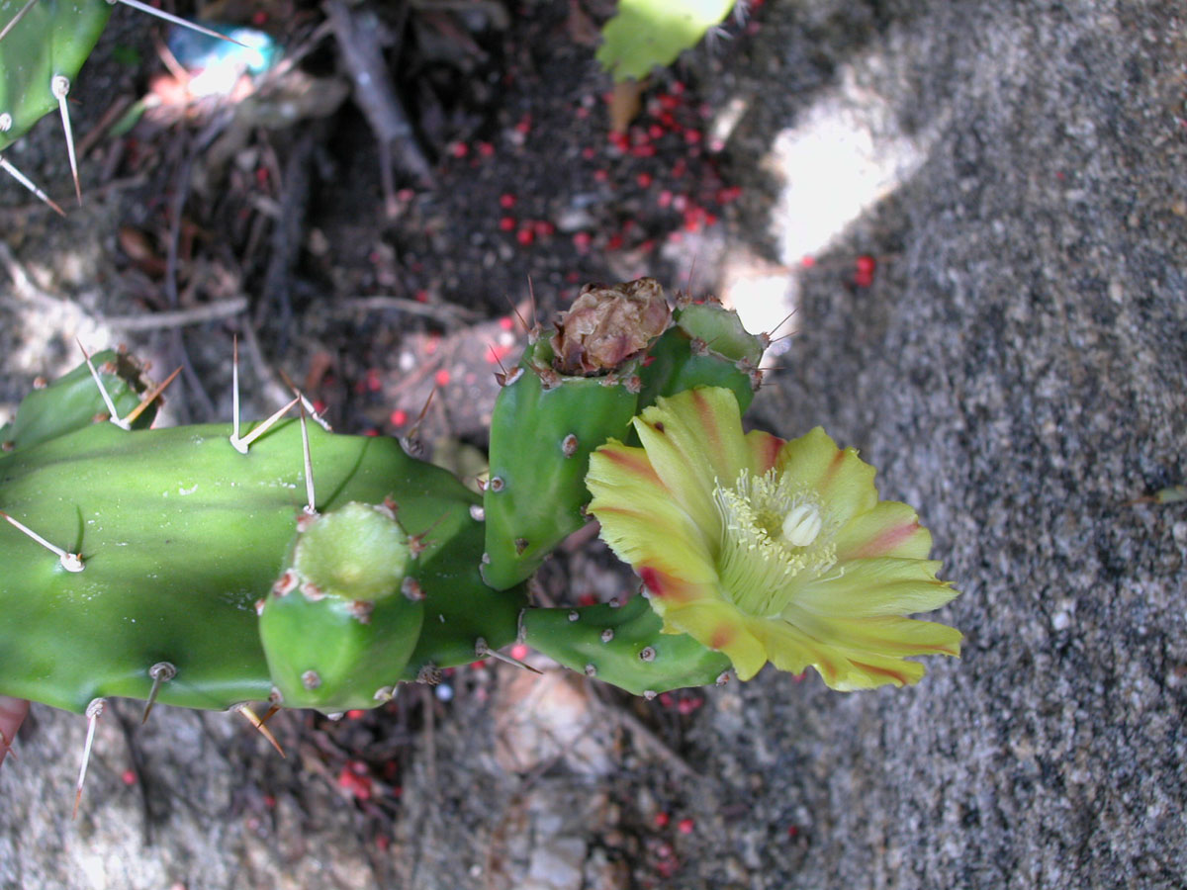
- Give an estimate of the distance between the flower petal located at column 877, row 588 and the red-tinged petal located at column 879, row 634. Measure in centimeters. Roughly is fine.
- about 1 cm
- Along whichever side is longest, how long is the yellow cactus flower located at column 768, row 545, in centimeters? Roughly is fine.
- about 7 cm
